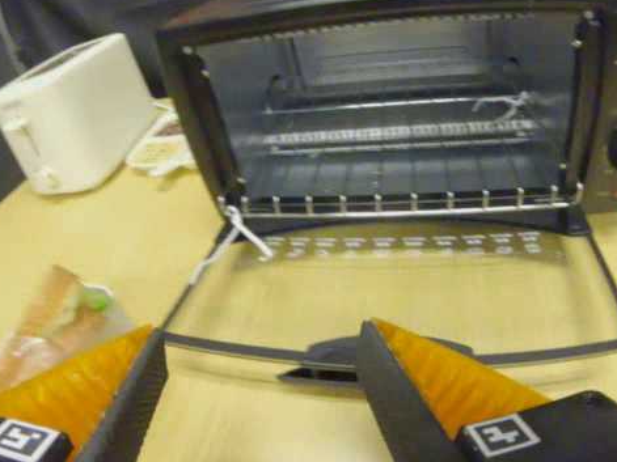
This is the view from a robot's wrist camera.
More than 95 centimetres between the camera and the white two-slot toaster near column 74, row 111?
No
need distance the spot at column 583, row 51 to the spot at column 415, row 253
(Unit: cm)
Around 19.2 centimetres
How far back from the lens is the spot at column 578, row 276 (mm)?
Around 244 millimetres
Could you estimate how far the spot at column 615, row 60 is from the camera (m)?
Around 0.178 metres
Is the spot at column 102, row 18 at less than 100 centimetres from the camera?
Yes
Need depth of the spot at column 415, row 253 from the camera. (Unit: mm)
Around 298 millimetres
